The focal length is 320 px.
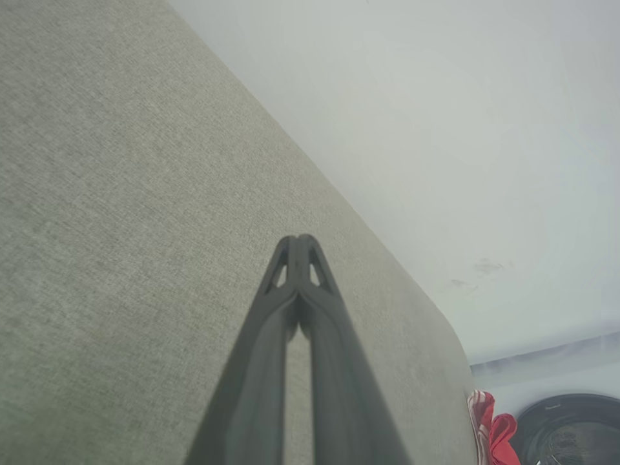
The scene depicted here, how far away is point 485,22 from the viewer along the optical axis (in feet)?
1.61

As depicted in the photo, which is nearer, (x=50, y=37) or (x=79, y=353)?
(x=79, y=353)

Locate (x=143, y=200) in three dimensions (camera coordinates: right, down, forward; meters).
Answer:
(-0.104, -0.020, 0.197)

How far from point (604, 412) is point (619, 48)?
0.97 metres

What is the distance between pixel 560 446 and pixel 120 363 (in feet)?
4.19

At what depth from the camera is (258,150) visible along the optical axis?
0.33 m

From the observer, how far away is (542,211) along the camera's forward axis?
71.7 cm

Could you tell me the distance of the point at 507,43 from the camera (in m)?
0.51

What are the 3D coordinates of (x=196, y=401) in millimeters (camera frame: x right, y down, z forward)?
(-62, 93, 176)

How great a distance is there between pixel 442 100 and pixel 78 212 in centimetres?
60.2

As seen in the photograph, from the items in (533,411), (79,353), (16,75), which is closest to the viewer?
(79,353)

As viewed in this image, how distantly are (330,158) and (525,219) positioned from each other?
1.582 feet

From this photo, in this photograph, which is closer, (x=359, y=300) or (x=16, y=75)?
(x=16, y=75)

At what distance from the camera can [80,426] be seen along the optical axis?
0.440 ft

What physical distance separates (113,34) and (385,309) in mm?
390

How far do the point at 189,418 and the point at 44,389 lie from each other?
7.0 centimetres

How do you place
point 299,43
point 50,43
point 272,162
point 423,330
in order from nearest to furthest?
point 50,43 < point 272,162 < point 423,330 < point 299,43

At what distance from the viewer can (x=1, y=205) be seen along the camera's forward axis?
13.8 centimetres

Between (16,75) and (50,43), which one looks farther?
(50,43)

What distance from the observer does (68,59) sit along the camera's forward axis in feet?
0.64

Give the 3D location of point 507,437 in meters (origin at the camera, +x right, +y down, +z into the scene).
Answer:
(0.296, 0.309, 0.473)

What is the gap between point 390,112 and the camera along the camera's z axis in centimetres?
60.1

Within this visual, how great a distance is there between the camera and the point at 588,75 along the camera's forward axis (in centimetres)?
52.4
